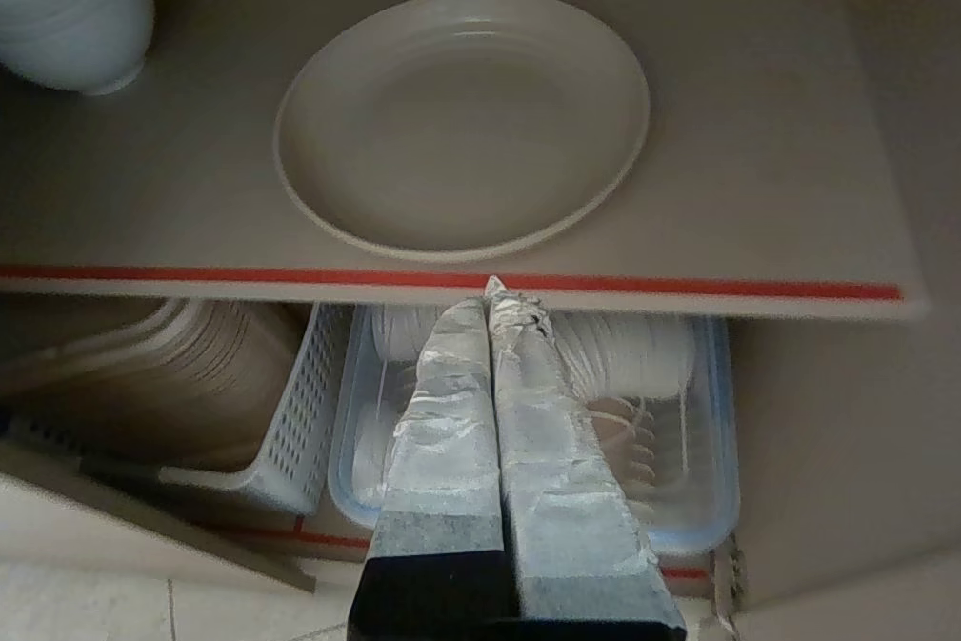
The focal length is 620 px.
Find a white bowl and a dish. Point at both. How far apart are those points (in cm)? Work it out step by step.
White bowl: at (52, 38), depth ≈ 36.8 cm
Dish: at (460, 124), depth ≈ 36.1 cm
Offset in the image plane ≈ 25.2 cm
Depth offset = 36.8 - 36.1 = 0.7 cm
Straight-line distance = √(offset in the image plane² + depth offset²) = √(25.2² + 0.7²) = 25.2 cm
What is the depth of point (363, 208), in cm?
33.8
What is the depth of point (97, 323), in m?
0.44
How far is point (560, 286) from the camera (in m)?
0.30
